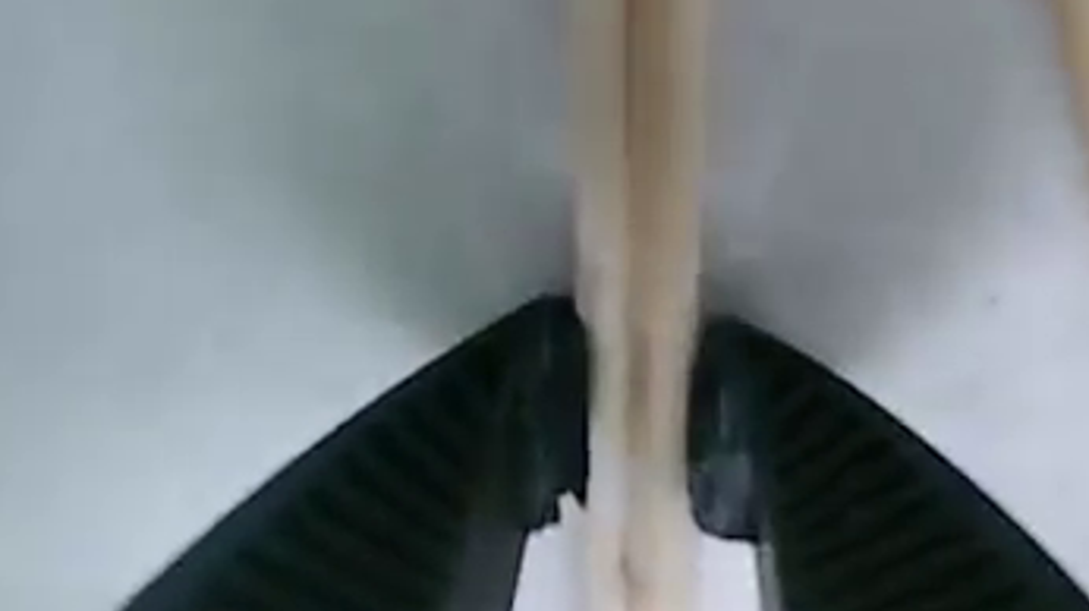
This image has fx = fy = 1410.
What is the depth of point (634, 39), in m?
0.125
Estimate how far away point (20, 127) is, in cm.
12.6
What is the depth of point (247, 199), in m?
0.130
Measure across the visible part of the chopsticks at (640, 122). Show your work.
Real size ≈ 1.2 cm
Edges: (574, 122), (703, 122)
Size in pixels = 703 - 574 = 129 px
